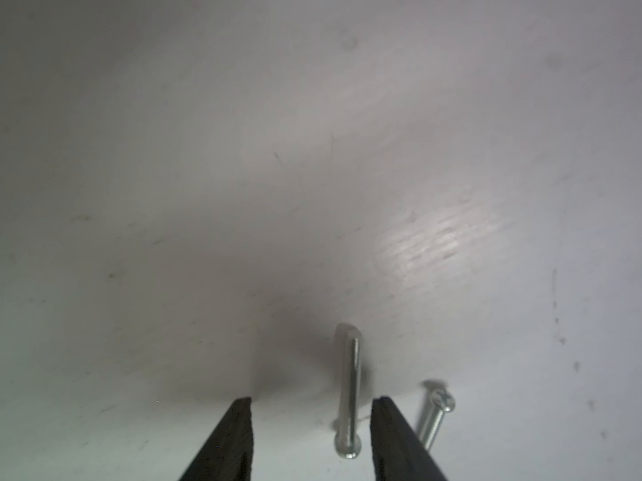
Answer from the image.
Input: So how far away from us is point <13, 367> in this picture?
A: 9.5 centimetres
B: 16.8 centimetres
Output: A
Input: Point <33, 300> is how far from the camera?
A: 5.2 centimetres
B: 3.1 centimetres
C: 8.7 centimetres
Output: C
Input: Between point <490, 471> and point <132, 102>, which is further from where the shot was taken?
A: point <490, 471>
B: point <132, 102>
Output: A
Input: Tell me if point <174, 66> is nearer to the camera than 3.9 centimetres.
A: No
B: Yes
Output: A
